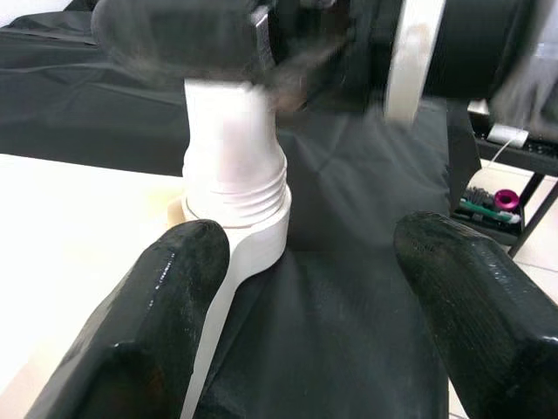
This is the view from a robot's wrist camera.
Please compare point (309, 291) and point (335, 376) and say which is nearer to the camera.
point (335, 376)
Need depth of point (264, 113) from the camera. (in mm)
180
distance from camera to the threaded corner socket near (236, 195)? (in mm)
203
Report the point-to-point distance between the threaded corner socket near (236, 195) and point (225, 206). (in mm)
10
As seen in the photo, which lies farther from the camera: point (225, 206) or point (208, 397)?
point (225, 206)
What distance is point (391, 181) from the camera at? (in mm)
317
